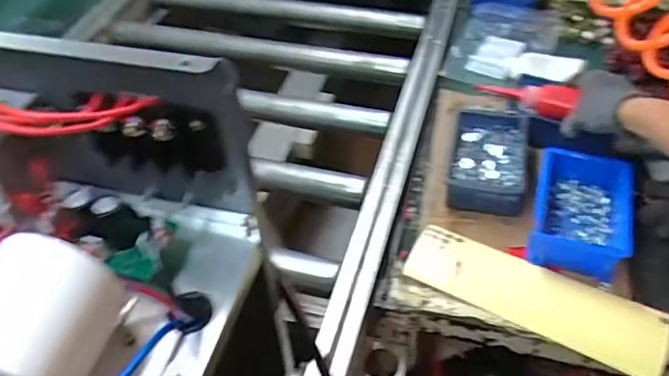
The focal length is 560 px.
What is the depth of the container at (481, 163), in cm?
72.7
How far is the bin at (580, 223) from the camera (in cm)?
65.6
